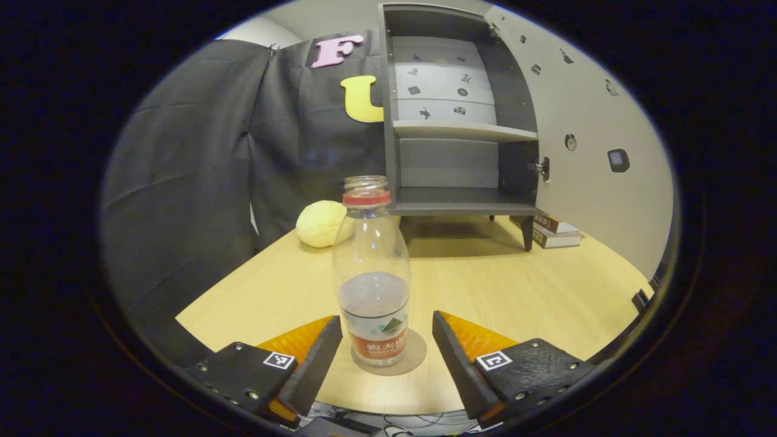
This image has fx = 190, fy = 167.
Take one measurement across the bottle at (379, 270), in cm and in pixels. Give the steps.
Real size ≈ 5.7 cm
Edges: (334, 274), (409, 268)
Apparent size = √((409 − 334)² + (274 − 268)²) = 75 px
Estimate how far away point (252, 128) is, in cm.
70.0
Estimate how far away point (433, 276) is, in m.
0.382
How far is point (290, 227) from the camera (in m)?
0.885
